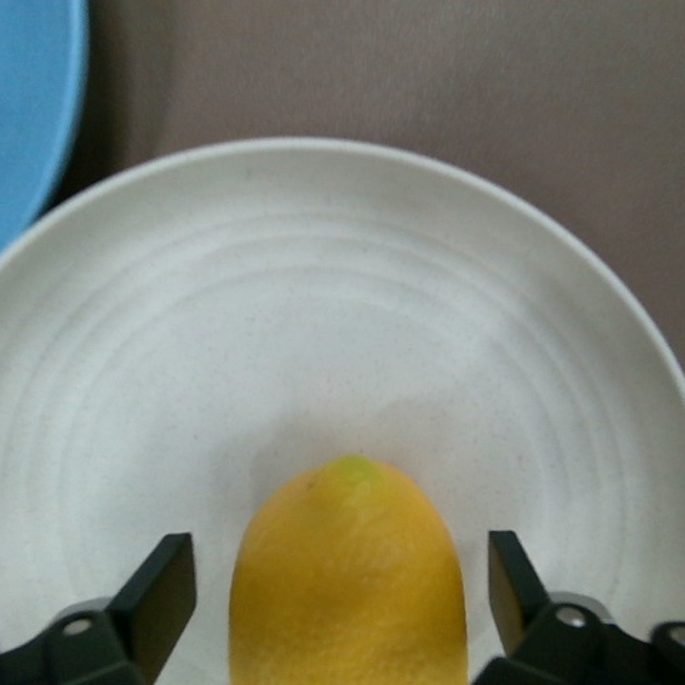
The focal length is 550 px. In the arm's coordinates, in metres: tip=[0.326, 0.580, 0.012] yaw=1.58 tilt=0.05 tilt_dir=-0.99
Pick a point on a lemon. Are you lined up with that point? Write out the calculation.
Lemon: at (347, 584)
Going straight down, the gripper lands at: (341, 545)
Offset right in the image ≈ 0.006 m
Offset up in the image ≈ 0.014 m (as if seen from straight overhead; perspective puts the point's pixel below the landing spot)
Image right, in the arm's axes = (cos(yaw), sin(yaw)) = (cos(1.58), sin(1.58)) = (-0.009, 1.000)
Image up, in the arm's axes = (-sin(yaw), cos(yaw)) = (-1.000, -0.009)
Move = offset right × image right + offset up × image up = 0.006 × (-0.009, 1.000) + 0.014 × (-1.000, -0.009) = (-0.014, 0.006) m
Goal = tip + move = (0.326, 0.580) + (-0.014, 0.006) = (0.312, 0.586) m
Length of the move = √((-0.014)² + 0.006²) = 0.015 m
Lined up (within 0.02 m)? 0.015 < 0.02, so yes
